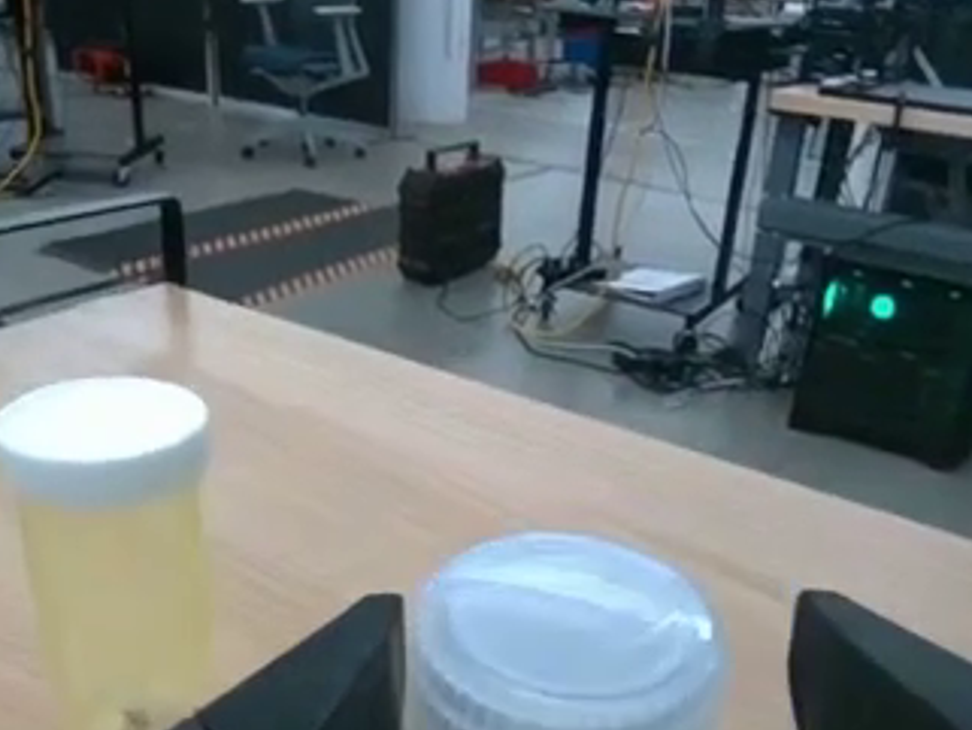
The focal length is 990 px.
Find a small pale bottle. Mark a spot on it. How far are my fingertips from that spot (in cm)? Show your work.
Where the fingertips would meet: pixel (602, 639), depth ≈ 10.9 cm
Small pale bottle: pixel (101, 437), depth ≈ 12.6 cm
Ahead = object depth - fingertip depth = 12.6 - 10.9 = 1.7 cm
Right of the fingertips ≈ -6.2 cm
Down from the fingertips ≈ -2.3 cm
Total distance = sqrt(ahead^2 + right^2 + down^2) = sqrt(1.7^2 + (-6.2)^2 + (-2.3)^2) = 6.8 cm
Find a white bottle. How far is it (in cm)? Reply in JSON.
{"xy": [564, 661], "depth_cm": 9.2}
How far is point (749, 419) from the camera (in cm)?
263.2
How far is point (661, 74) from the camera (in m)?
2.965
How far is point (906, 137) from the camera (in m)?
2.673
